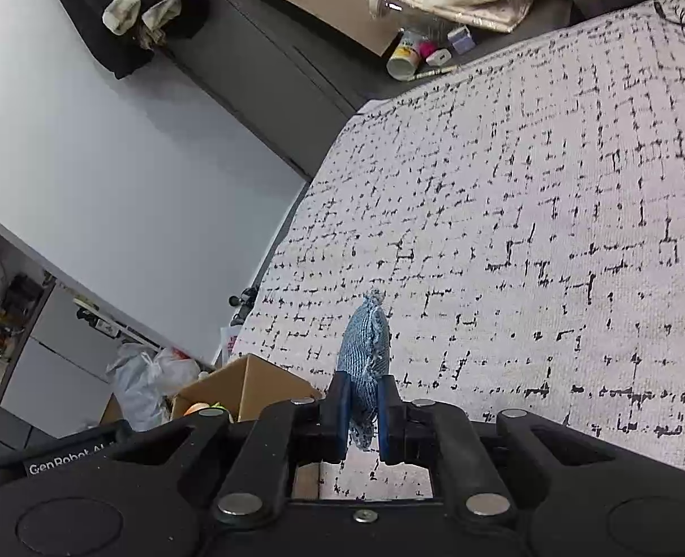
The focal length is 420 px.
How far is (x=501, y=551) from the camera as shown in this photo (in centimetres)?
4.5

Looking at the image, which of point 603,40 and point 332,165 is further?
point 332,165

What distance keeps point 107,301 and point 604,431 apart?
1463 mm

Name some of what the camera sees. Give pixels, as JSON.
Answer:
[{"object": "small black label", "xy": [70, 465]}]

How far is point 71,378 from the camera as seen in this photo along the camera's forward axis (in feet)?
6.971

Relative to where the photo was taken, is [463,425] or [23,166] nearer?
[463,425]

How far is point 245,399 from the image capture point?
347mm

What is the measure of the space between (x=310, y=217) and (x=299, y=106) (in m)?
1.018

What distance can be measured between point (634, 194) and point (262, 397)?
1.165 feet

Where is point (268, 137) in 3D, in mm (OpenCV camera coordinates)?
(-321, -602, 1723)

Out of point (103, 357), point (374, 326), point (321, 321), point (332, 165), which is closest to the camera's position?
point (374, 326)

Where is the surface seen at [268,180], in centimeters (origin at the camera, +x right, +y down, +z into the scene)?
(-31.9, -41.9, 176.1)

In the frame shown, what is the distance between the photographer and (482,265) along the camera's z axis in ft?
1.159

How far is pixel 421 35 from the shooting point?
0.798 meters

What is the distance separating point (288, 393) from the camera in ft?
1.263

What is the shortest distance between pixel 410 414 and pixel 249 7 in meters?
1.426

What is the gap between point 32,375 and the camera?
1.956m

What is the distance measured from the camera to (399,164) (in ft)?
1.843
